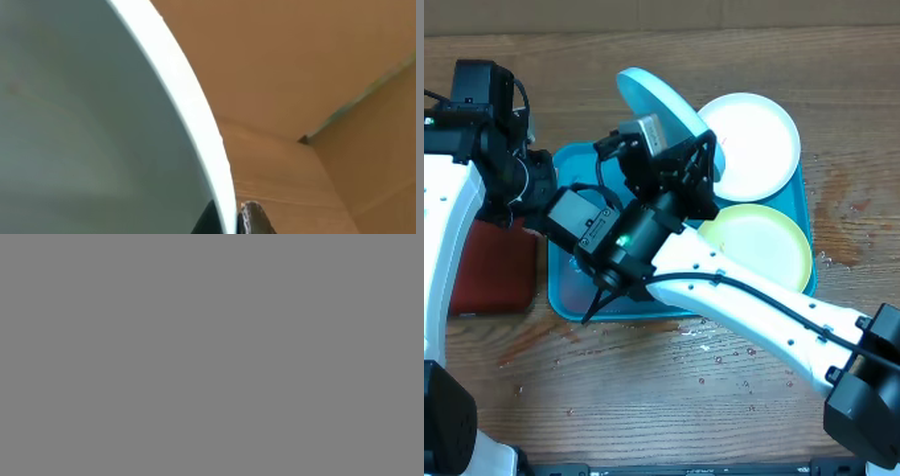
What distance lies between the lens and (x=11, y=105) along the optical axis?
13.3 centimetres

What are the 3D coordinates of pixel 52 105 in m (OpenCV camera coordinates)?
(-0.047, -0.004, 0.126)

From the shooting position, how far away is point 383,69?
80.2cm

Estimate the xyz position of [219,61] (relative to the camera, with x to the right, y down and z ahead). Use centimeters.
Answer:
(2.0, -9.0, 64.8)

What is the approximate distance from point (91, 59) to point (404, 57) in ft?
2.67

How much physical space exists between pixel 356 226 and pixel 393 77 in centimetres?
33.0

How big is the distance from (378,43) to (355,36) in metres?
0.07

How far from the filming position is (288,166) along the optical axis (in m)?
0.81

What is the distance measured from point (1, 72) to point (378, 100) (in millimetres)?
860

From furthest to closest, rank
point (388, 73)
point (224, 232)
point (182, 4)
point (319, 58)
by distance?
point (388, 73), point (319, 58), point (182, 4), point (224, 232)

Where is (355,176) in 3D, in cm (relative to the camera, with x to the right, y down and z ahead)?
(32.2, 12.9, 86.9)

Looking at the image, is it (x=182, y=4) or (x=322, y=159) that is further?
(x=322, y=159)

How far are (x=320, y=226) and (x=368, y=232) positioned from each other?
15.5 cm

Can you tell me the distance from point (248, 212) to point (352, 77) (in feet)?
2.52

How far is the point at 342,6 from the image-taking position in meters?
0.63

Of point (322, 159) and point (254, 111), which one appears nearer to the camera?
point (254, 111)

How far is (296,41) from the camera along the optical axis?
0.66 meters

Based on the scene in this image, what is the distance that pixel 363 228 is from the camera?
2.726ft

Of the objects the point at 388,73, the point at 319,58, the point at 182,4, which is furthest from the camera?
the point at 388,73

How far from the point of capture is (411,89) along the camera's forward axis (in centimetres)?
82.0

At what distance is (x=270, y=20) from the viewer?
0.61m

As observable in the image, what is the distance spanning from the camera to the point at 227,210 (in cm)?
7.9
